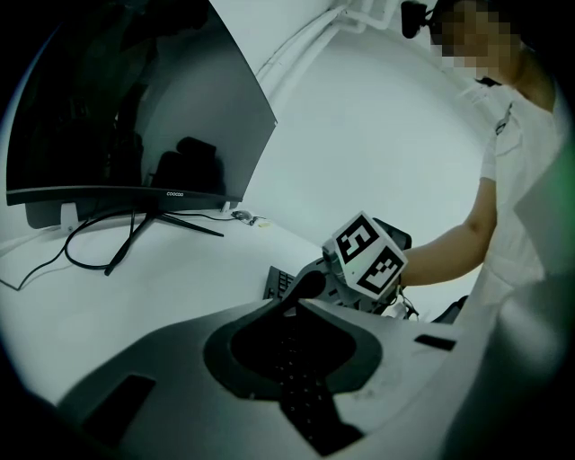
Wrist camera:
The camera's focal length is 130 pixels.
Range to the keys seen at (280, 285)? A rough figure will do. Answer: ~291 mm
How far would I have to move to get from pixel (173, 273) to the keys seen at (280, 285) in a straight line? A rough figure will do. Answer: ~218 mm
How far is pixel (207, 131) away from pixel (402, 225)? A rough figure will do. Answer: ~1257 mm
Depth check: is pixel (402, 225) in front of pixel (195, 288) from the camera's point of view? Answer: no
